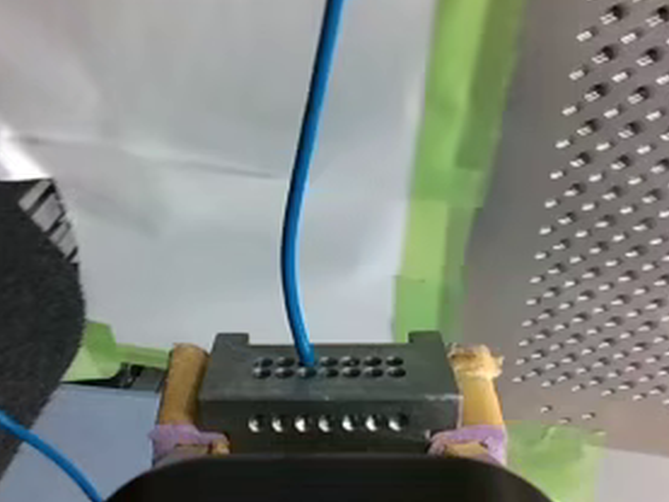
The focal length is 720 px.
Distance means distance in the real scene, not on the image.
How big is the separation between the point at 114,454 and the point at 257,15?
17.85 inches

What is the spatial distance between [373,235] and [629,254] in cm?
15.1

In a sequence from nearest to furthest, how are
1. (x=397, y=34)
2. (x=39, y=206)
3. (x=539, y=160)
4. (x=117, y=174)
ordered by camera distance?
(x=397, y=34) < (x=539, y=160) < (x=117, y=174) < (x=39, y=206)

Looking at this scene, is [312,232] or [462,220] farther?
[312,232]

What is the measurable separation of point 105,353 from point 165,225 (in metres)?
0.169

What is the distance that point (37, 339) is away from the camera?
0.535 meters

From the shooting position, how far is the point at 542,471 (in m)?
0.572

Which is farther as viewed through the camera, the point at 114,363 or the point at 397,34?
the point at 114,363

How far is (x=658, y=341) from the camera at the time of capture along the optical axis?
1.527ft

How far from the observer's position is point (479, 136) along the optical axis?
0.394m

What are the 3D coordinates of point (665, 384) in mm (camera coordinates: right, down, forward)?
(222, 90, 492)

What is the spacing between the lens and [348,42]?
0.378 metres

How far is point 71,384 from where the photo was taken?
631 millimetres

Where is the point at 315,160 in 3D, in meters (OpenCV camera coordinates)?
(-0.012, -0.054, 0.434)

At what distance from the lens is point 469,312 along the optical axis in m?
0.486

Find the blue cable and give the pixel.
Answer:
(295, 211)

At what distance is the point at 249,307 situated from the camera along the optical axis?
53.9 cm

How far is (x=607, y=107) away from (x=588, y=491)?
1.110ft
